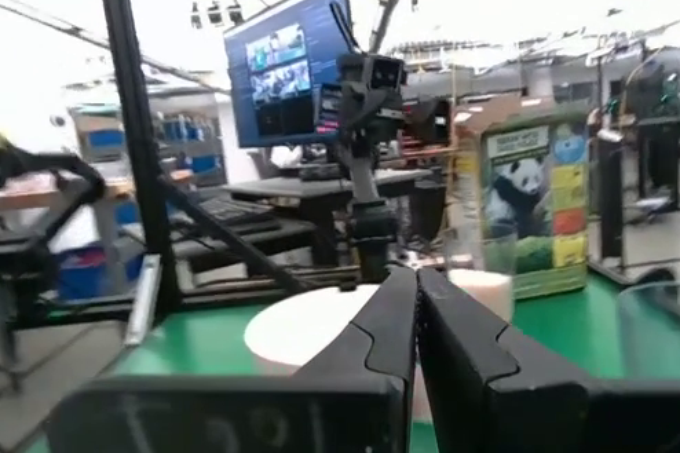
Query: What's the actual width across the box at (523, 168) (inches)?
Result: 7.1 in.
Query: longest dimension the box at (523, 168)
(Unit: inches)
Result: 11.2 in.
Query: the depth at the box at (523, 168) (inches)?
Result: 24.3 in.
